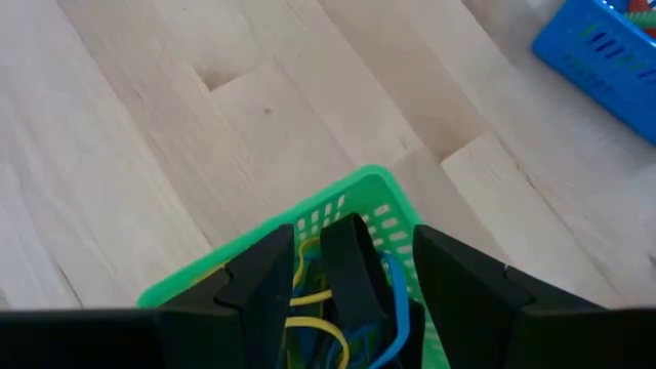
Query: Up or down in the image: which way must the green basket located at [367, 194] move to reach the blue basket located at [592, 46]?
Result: up
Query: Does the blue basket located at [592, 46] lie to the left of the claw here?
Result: No
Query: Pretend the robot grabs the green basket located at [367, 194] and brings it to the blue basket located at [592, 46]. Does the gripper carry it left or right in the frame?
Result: right
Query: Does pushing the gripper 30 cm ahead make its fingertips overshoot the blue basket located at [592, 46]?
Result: Yes
